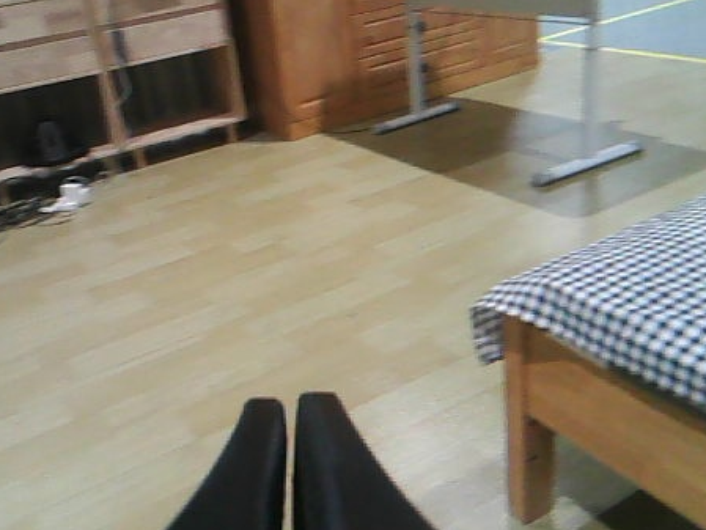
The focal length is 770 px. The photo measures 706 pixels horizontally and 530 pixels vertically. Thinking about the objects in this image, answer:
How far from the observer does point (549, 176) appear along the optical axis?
9.304 ft

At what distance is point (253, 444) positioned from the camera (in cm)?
7.6

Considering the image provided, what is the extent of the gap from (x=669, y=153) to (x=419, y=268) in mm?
1446

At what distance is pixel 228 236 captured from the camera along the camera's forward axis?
229.1 centimetres

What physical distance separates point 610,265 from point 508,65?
3282mm

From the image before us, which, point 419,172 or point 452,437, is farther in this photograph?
point 419,172

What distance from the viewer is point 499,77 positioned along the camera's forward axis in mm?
4225

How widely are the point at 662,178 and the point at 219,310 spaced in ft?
5.45

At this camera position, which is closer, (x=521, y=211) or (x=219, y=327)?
(x=219, y=327)

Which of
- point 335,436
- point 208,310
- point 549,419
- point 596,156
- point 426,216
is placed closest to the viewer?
point 335,436

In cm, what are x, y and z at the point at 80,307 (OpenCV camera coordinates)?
(-71.1, 11.2, 199.6)

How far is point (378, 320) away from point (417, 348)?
0.15 metres

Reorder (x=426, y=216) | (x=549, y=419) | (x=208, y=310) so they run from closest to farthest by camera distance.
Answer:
(x=549, y=419), (x=208, y=310), (x=426, y=216)

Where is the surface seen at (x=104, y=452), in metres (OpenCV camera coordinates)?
(-0.471, 0.356, 1.457)

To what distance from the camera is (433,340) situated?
168.8 centimetres

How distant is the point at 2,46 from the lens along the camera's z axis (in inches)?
101.36

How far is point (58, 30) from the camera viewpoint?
103.06 inches

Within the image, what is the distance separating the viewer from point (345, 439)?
0.09 meters

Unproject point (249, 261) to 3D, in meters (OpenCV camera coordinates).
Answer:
(-0.285, -0.008, 2.132)

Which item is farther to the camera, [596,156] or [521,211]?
[596,156]

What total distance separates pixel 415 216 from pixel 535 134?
1256 millimetres

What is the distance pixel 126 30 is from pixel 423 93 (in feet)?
5.50

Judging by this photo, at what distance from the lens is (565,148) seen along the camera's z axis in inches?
123.13
